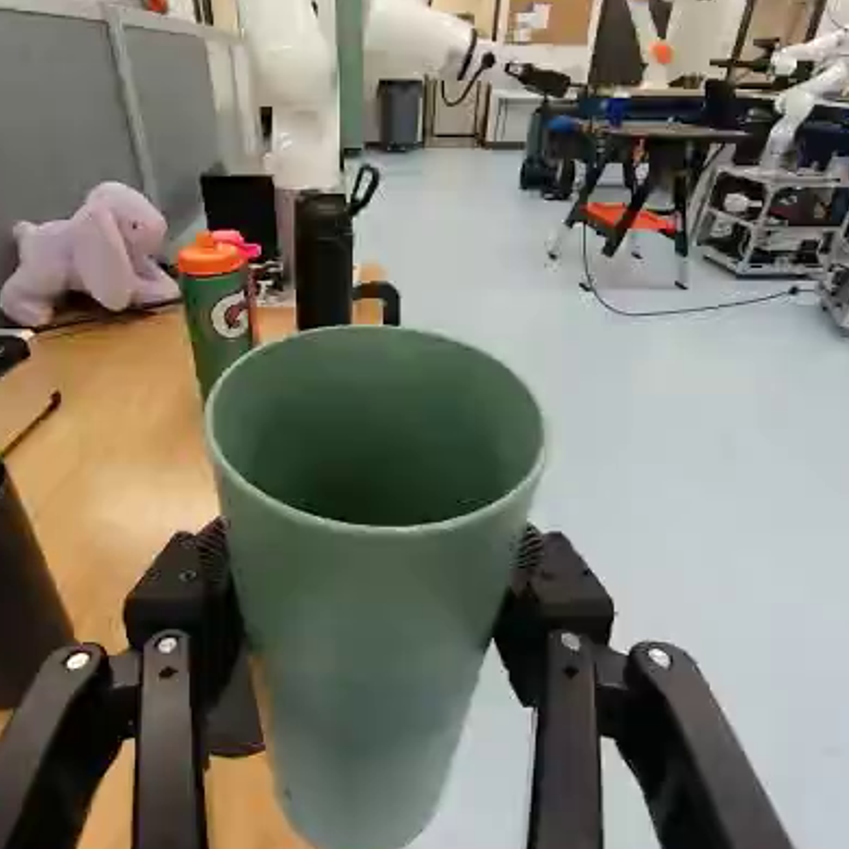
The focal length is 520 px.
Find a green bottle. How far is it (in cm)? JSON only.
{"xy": [218, 308], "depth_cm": 57.5}
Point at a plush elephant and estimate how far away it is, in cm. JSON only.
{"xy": [99, 253], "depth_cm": 81.7}
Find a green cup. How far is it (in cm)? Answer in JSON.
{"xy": [379, 453], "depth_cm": 17.0}
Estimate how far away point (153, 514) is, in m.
0.515
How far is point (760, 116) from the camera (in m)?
4.333
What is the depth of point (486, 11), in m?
6.426
